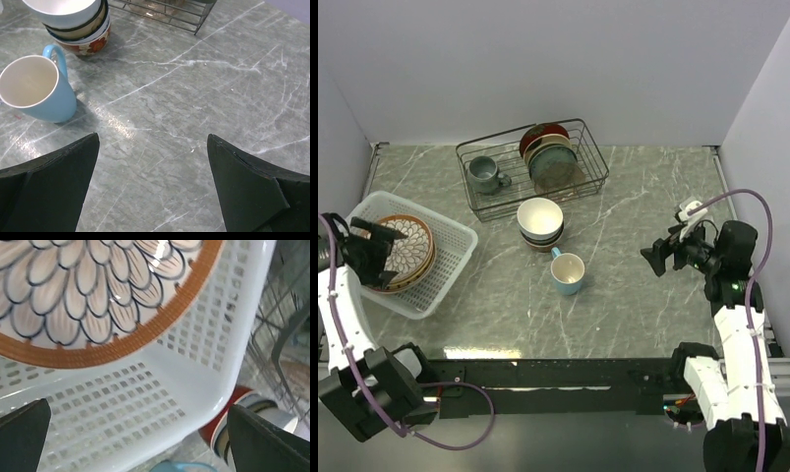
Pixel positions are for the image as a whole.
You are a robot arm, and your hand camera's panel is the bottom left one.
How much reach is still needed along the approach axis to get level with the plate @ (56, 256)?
Approx. 9.3 cm
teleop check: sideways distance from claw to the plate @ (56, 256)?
Left by 5.3 cm
